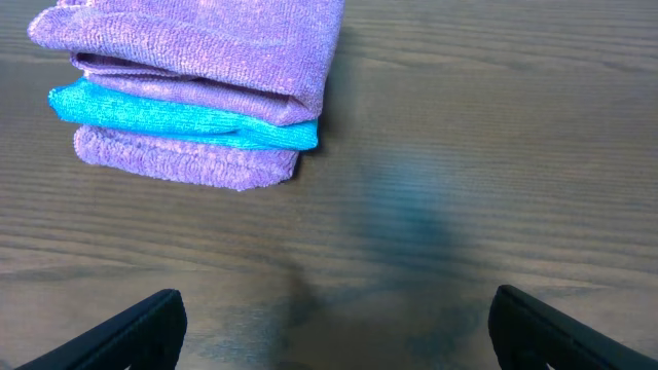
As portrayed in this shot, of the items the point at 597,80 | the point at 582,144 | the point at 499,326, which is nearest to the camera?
the point at 499,326

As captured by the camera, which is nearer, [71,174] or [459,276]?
[459,276]

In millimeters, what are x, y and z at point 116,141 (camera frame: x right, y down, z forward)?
(-139, -29, 214)

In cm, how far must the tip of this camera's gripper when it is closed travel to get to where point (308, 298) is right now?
9.4

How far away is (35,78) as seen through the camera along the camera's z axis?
0.29 m

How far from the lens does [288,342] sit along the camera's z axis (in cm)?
17.3

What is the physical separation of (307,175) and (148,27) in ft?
0.40

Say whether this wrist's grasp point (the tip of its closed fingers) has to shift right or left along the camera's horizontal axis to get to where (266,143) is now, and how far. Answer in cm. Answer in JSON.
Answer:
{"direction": "left", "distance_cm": 3.9}

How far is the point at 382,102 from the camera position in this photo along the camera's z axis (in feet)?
0.86

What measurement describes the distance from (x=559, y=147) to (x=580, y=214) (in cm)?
5.3

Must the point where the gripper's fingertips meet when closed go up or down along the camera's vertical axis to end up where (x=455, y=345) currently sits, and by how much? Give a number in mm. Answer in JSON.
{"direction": "down", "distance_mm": 48}

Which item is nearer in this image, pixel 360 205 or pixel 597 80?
pixel 360 205

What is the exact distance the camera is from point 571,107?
9.95 inches

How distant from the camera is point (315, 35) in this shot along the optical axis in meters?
0.18

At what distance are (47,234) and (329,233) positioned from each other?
0.582 ft

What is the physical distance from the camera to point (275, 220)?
20.9cm

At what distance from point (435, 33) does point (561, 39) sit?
112 millimetres

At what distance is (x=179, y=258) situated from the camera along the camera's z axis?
19.8 centimetres

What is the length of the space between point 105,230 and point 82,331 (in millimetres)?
59

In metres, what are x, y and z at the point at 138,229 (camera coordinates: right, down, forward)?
(-0.122, 0.028, 0.208)

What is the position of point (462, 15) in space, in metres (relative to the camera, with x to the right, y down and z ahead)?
(0.125, -0.164, 0.319)

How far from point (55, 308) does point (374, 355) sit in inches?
7.01

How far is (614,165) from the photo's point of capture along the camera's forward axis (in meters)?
0.22

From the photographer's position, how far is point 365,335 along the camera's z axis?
0.569 ft

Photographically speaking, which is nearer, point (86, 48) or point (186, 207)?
point (86, 48)

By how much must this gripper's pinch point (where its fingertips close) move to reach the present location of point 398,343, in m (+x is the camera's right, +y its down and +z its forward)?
(0.035, 0.048, 0.076)

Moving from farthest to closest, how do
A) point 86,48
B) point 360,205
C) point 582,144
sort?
point 582,144, point 360,205, point 86,48
